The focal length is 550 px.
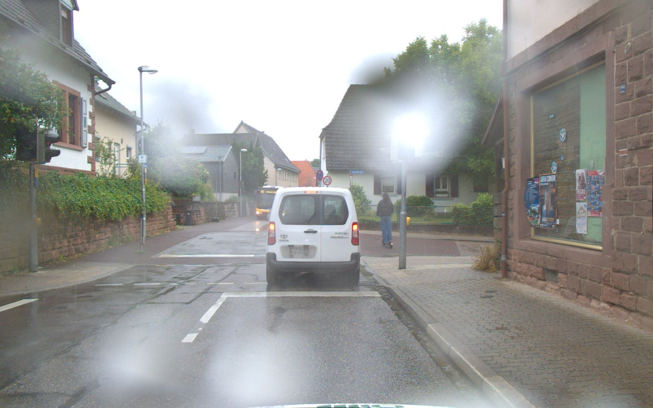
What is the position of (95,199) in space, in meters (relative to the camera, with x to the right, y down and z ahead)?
(-7.07, -0.03, 16.39)

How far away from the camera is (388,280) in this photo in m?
10.4

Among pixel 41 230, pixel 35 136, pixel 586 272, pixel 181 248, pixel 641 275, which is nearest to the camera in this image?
pixel 641 275

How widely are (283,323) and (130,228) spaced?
1208 centimetres

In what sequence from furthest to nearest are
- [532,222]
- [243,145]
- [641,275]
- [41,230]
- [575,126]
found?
[243,145]
[41,230]
[532,222]
[575,126]
[641,275]

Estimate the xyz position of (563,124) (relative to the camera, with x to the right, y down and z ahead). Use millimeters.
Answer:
(3562, -1121, 8438)

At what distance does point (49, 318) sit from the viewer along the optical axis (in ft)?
44.5

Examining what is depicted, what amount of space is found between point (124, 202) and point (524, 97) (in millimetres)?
14290

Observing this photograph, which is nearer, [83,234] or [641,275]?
[641,275]

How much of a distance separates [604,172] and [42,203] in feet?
39.5

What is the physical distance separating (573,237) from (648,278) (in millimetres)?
2272

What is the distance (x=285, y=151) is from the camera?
32.8ft

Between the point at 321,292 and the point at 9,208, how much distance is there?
698 cm

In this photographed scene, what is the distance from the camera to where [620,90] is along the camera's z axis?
6.57 m

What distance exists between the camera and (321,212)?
9.99 m

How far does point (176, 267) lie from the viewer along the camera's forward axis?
43.8 feet

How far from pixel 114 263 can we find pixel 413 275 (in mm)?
7861

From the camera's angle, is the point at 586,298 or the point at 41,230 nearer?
the point at 586,298

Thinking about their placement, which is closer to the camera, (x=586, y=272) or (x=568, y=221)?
(x=586, y=272)

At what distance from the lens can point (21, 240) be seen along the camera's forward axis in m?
12.2

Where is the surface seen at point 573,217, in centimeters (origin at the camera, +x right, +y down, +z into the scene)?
(362, 24, 821)

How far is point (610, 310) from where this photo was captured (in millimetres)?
6681

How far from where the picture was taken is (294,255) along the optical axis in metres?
10.00
